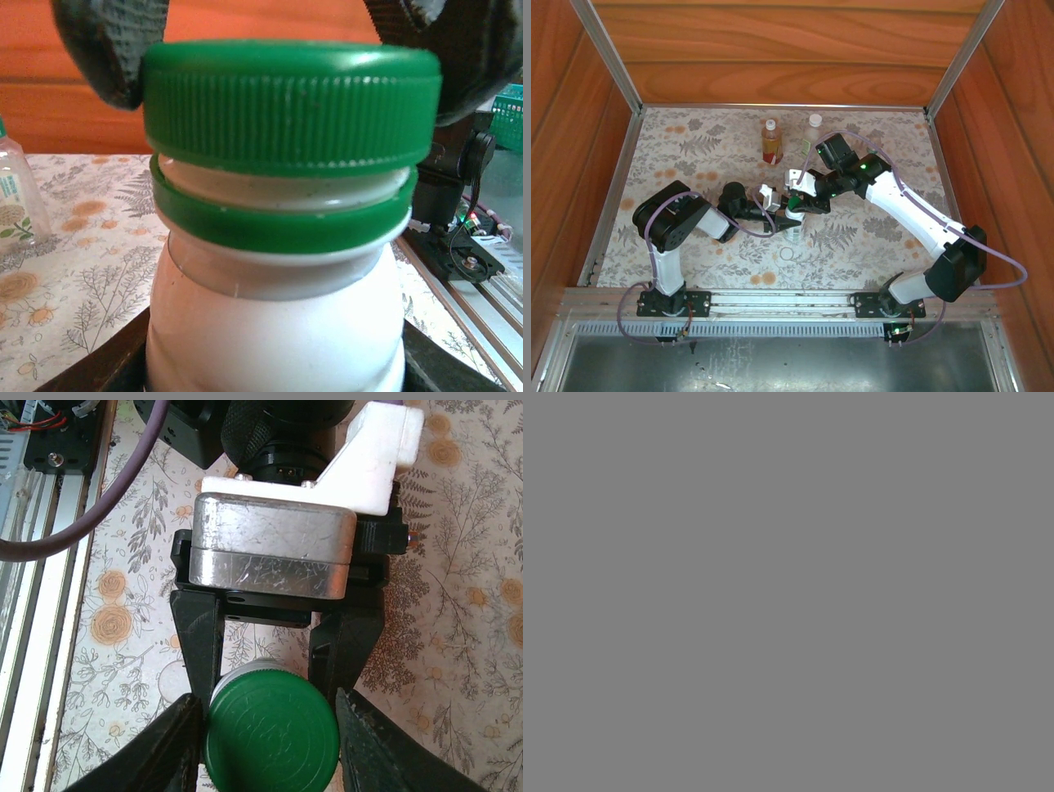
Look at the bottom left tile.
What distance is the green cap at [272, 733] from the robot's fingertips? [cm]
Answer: 1.0 cm
